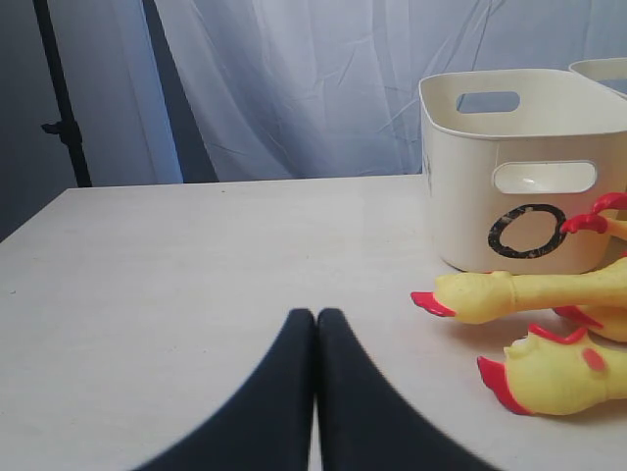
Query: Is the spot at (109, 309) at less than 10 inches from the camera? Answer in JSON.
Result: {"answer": false}
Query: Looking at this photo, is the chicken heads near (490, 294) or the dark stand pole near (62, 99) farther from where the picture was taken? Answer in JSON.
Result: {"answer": "dark stand pole"}
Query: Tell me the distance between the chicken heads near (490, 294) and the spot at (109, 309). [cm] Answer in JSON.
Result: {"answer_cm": 34.7}
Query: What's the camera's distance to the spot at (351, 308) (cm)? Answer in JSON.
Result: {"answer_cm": 44.3}
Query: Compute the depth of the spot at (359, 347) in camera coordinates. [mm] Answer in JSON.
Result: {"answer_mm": 94}
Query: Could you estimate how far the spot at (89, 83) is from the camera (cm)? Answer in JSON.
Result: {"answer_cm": 87.9}
